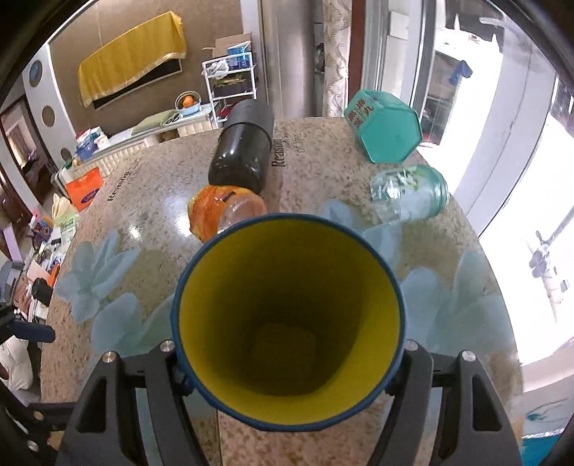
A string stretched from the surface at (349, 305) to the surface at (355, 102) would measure 12.7 inches.
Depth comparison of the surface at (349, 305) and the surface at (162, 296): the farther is the surface at (162, 296).
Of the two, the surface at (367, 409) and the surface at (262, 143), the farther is the surface at (262, 143).
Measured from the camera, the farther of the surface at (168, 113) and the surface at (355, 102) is the surface at (168, 113).
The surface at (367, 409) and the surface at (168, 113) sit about 78.9 inches from each other.
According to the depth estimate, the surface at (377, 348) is 2.8 inches from the camera.
